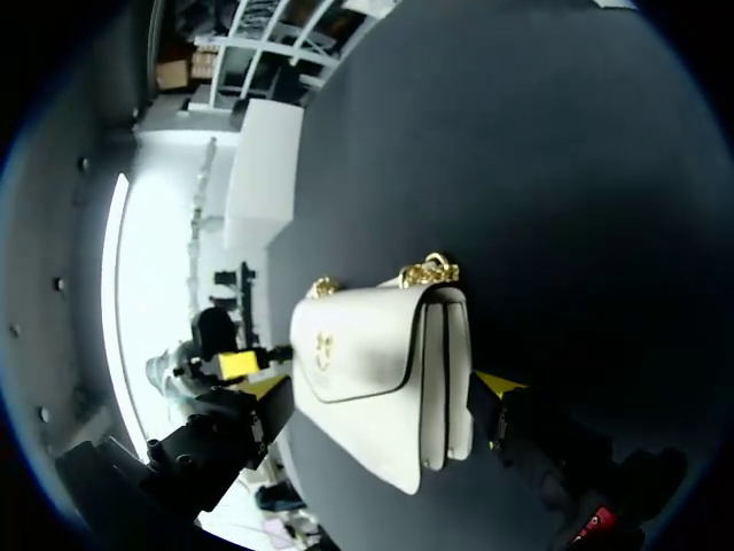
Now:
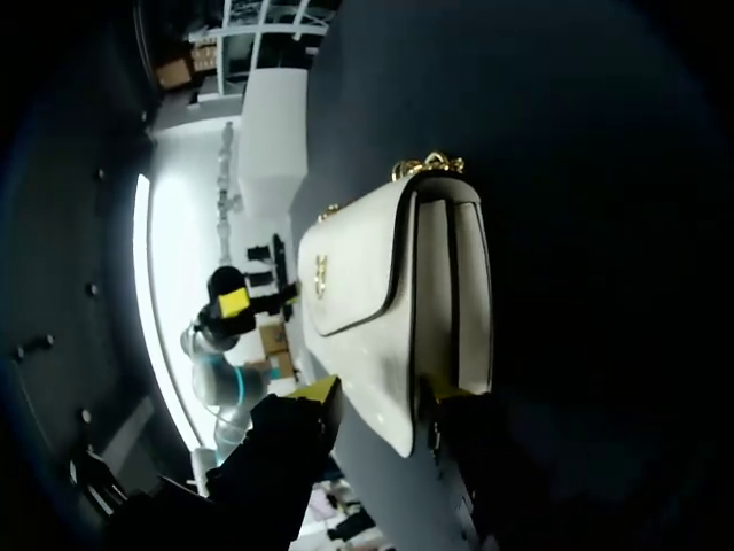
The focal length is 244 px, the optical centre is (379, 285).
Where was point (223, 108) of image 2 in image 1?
[210, 122]
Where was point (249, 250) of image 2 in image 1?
[216, 274]
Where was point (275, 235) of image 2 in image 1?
[244, 263]
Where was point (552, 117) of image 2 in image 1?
[533, 254]
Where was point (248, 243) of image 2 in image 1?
[216, 267]
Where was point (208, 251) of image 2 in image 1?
[175, 269]
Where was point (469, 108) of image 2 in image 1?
[467, 225]
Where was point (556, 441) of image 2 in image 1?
[511, 475]
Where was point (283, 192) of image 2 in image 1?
[265, 231]
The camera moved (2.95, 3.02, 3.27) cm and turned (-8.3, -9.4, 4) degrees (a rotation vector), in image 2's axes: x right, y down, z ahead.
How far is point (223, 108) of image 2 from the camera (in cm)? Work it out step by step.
Same point in image 1: (210, 122)
Lens distortion: too large to triangulate
Depth by eye ≈ 201.5 cm
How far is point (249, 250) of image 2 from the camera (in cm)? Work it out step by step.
Same point in image 1: (216, 274)
Lens distortion: too large to triangulate
Depth by eye ≈ 188.4 cm
